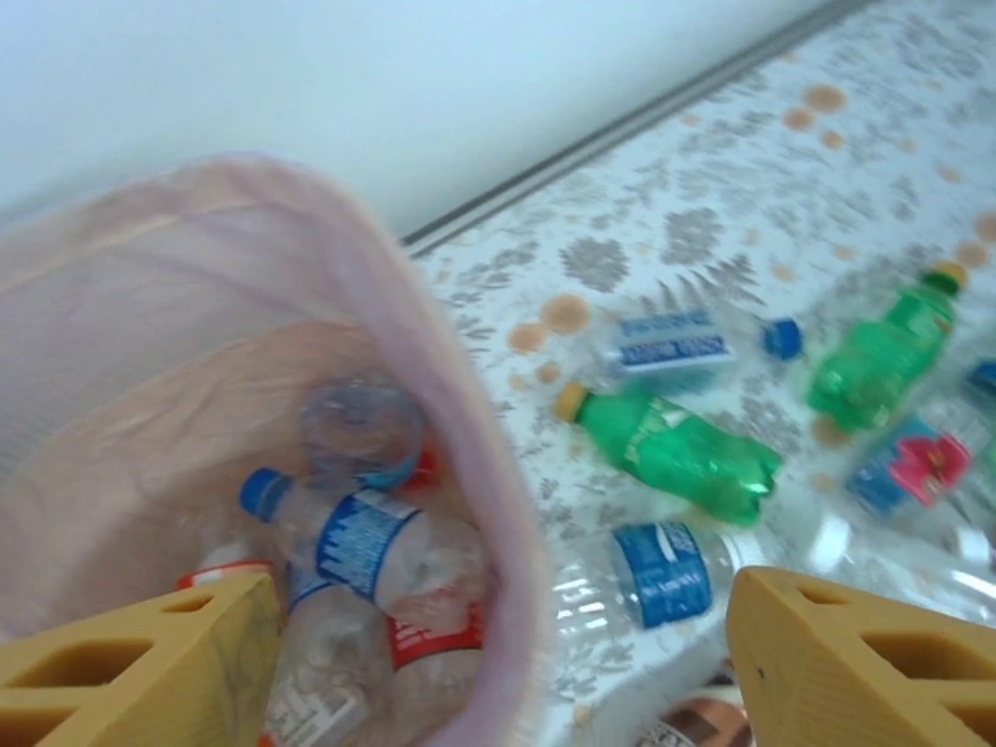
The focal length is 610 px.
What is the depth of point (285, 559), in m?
0.38
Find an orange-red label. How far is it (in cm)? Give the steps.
Pixel: (413, 645)
Edge pixels: (389, 644), (483, 630)
Size in the image = √((483 − 389)² + (644 − 630)²) = 95 px
True size ≈ 5.6 cm
Depth = focal length × true size ÷ size in the image = 610 × 5.6 ÷ 95 = 36.0 cm
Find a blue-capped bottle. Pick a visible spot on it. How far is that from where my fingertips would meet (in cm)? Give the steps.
Where the fingertips would meet: pixel (503, 602), depth ≈ 9.3 cm
Blue-capped bottle: pixel (641, 576), depth ≈ 37.8 cm
Forward = object depth − fingertip depth = 37.8 − 9.3 = 28.5 cm
Right of the fingertips ≈ 9.1 cm
Down from the fingertips ≈ 9.0 cm
Distance = √(forward² + right² + down²) = √(28.5² + 9.1² + 9.0²) = 31.2 cm
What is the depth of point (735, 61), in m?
0.67
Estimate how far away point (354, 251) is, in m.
0.23
